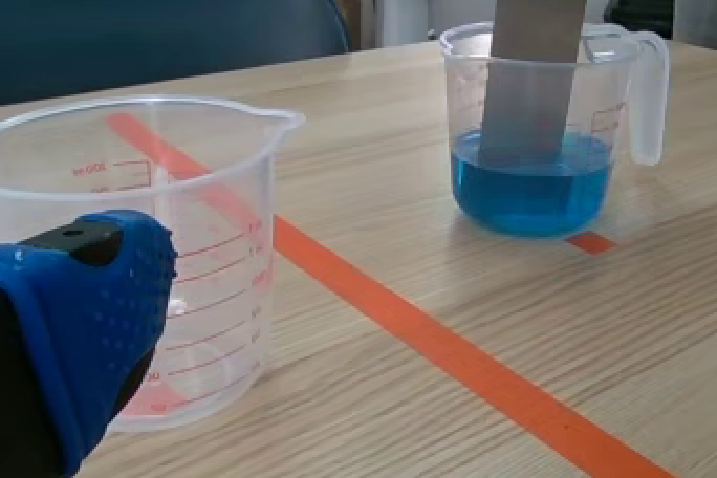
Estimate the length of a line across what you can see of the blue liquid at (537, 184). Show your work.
Physical size ≈ 7.3 cm
Edges: (453, 183), (606, 186)
Apparent size = √((606 − 453)² + (186 − 183)²) = 153 px
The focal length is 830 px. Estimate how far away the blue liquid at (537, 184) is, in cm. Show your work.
Depth = focal length × physical size / apparent size = 830 × 7.3 / 153 = 39.6 cm
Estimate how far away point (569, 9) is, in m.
0.360
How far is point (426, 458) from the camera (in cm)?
25.2
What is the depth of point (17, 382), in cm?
8.3
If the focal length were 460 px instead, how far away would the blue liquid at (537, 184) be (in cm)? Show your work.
Depth = focal length × physical size / apparent size = 460 × 7.3 / 153 = 21.9 cm
